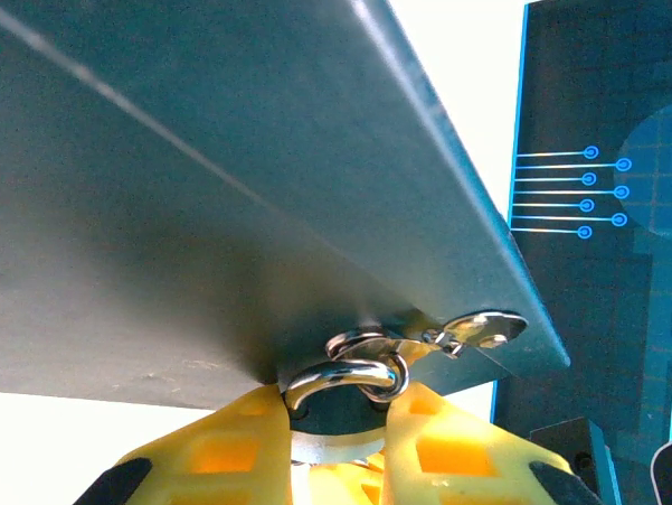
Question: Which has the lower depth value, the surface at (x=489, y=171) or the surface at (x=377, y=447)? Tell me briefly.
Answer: The surface at (x=377, y=447) is in front.

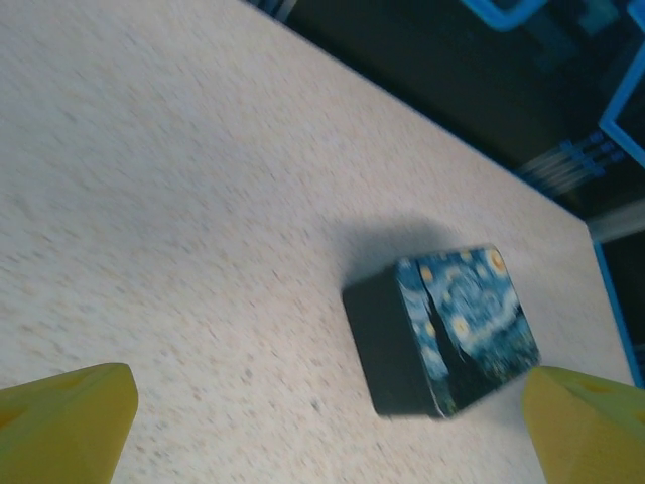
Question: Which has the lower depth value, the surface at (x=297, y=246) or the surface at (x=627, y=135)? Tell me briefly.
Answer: The surface at (x=297, y=246) is in front.

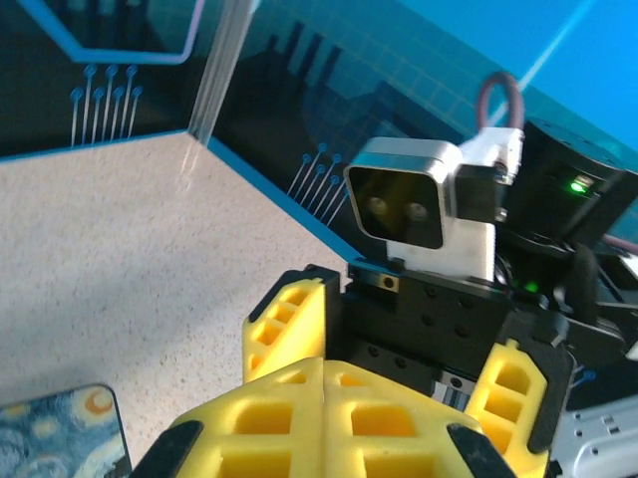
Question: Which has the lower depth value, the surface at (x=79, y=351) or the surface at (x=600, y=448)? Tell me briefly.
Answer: The surface at (x=600, y=448) is in front.

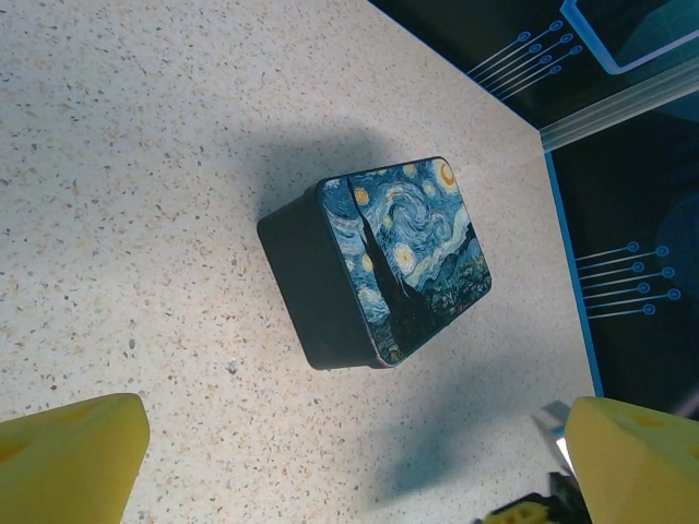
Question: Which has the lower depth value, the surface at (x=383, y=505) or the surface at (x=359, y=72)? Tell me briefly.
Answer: The surface at (x=383, y=505) is in front.

